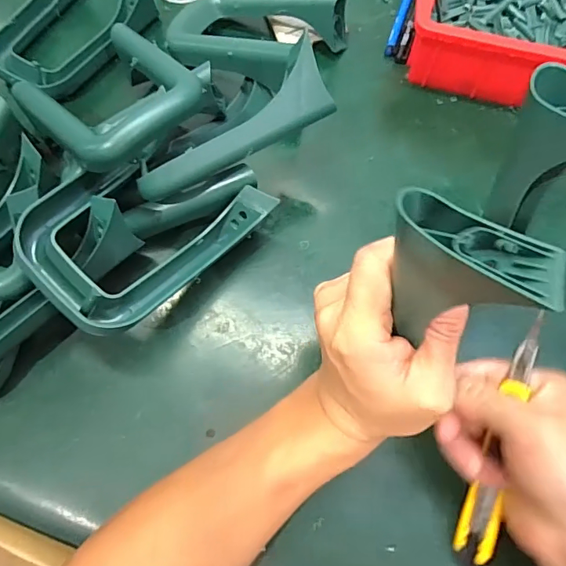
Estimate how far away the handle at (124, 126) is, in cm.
35.3
